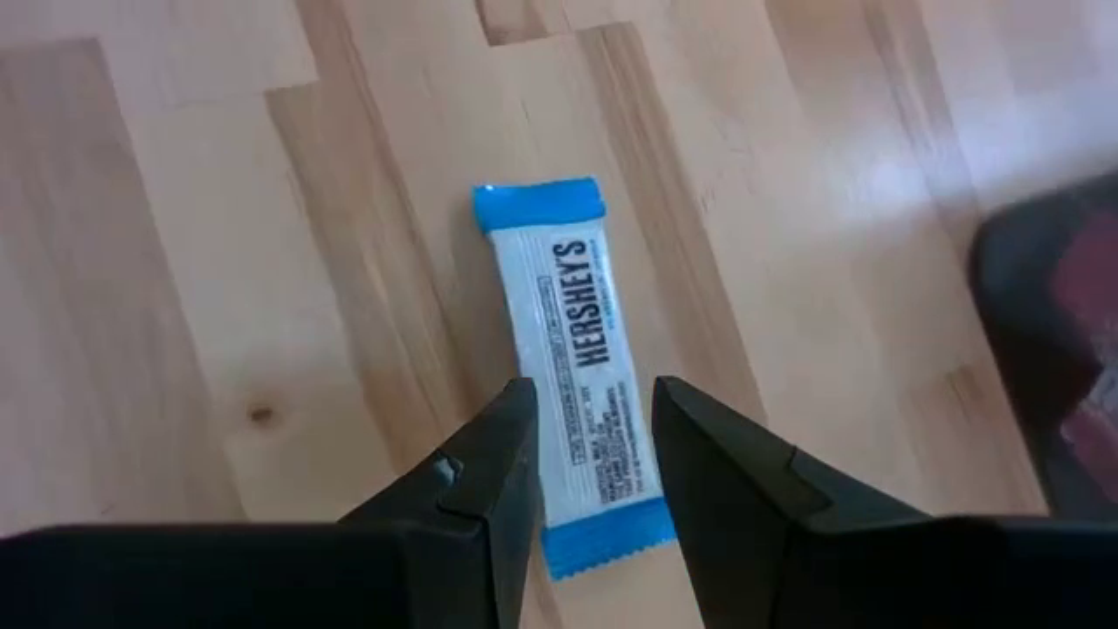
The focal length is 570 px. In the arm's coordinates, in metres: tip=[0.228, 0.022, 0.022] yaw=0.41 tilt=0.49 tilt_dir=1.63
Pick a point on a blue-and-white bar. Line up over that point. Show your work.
Blue-and-white bar: pixel (577, 357)
Spot straight below the gripper: (579, 399)
Gap right in the image ~ 0.000 m
Gap up in the image ~ 0.010 m
Image right, in the arm's axes = (cos(yaw), sin(yaw)) = (cos(0.41), sin(0.41)) = (0.917, 0.399)
Image up, in the arm's axes = (-sin(yaw), cos(yaw)) = (-0.399, 0.917)
Move = gap right * image right + gap up * image up = 0.000 * (0.917, 0.399) + 0.010 * (-0.399, 0.917) = (-0.004, 0.009) m
Goal = tip + move = (0.228, 0.022) + (-0.004, 0.009) = (0.224, 0.031) m
Distance to move = sqrt((-0.004)**2 + 0.009**2) = 0.010 m
Already lined up (within 0.02 m)? 0.010 < 0.02, so yes
